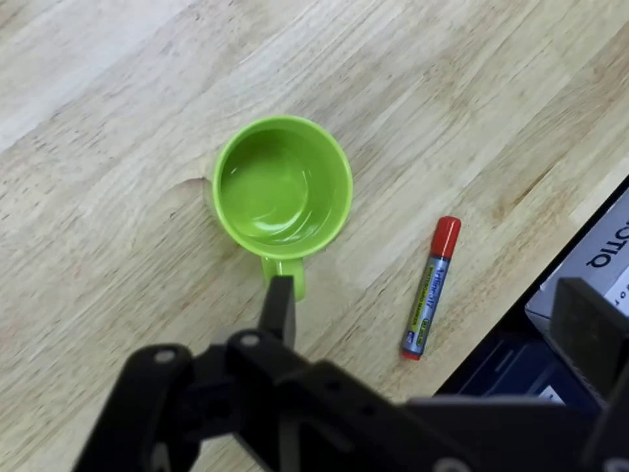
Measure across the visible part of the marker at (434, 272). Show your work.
True size ≈ 12.8 cm
Edge pixels: (409, 358), (451, 216)
Size in the image = √((451 - 409)² + (358 - 216)²) = 148 px
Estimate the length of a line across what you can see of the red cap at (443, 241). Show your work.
True size ≈ 3.7 cm
Edge pixels: (439, 256), (451, 216)
Size in the image = √((451 - 439)² + (256 - 216)²) = 42 px
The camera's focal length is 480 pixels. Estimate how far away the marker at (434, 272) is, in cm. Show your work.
Distance from the camera = focal length × true size / size in the image = 480 × 12.8 / 148 = 41.5 cm
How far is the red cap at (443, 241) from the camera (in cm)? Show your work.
Distance from the camera = focal length × true size / size in the image = 480 × 3.7 / 42 = 42.3 cm
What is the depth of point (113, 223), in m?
0.345
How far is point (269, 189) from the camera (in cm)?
37.1
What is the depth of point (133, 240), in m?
0.350
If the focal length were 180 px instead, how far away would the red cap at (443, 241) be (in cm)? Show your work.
Distance from the camera = focal length × true size / size in the image = 180 × 3.7 / 42 = 15.9 cm
